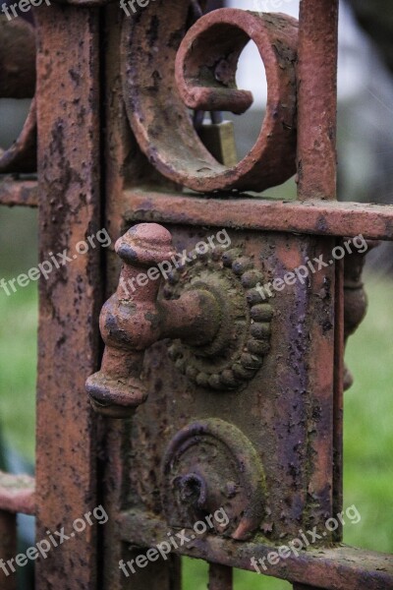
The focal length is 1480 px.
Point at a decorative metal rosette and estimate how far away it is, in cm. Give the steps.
Position in the image: (234, 320)
Endpoints: (221, 249), (226, 389)
Span in the image = √((226 − 221)² + (389 − 249)²) = 140 px
Real span ≈ 7.4 cm
Distance = focal length × real span ÷ span in the image = 1480 × 7.4 ÷ 140 = 78.2 cm
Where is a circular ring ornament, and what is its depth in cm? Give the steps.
Position in the image: (208, 92)
Endpoints: (145, 10), (279, 183)
Span in the image = √((279 − 145)² + (183 − 10)²) = 219 px
Real span ≈ 11.7 cm
Distance = focal length × real span ÷ span in the image = 1480 × 11.7 ÷ 219 = 79.1 cm
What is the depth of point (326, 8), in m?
0.742
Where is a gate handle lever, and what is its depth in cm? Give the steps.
Position in the image: (143, 320)
Endpoints: (114, 416), (169, 233)
Span in the image = √((169 − 114)² + (416 − 233)²) = 191 px
Real span ≈ 9.5 cm
Distance = focal length × real span ÷ span in the image = 1480 × 9.5 ÷ 191 = 73.6 cm
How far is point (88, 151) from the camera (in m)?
0.826
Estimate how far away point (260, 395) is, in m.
0.780
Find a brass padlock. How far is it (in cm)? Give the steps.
Position in the image: (217, 138)
Endpoints: (201, 111), (234, 165)
Span in the image = √((234 − 201)² + (165 − 111)²) = 63 px
Real span ≈ 3.9 cm
Distance = focal length × real span ÷ span in the image = 1480 × 3.9 ÷ 63 = 91.6 cm
